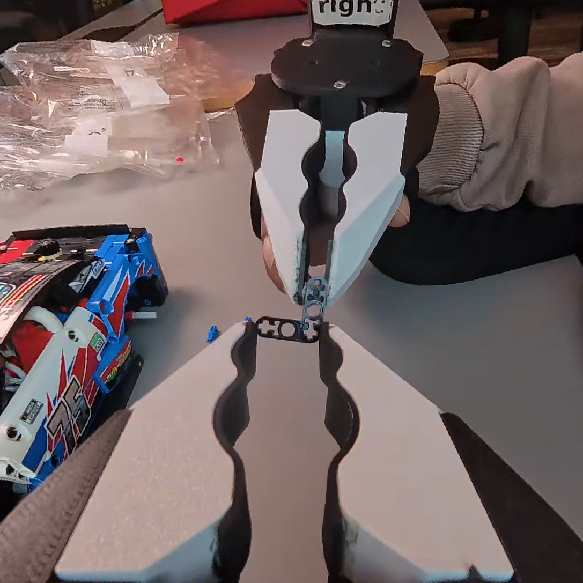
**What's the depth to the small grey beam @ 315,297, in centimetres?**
approximately 16.3 cm

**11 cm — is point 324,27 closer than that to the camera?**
no

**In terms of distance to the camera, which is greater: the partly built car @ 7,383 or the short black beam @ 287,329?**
the partly built car

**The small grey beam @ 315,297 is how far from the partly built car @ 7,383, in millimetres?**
approximately 164 mm

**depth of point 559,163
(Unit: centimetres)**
approximately 31.9 cm

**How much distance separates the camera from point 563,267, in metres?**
approximately 0.306 m

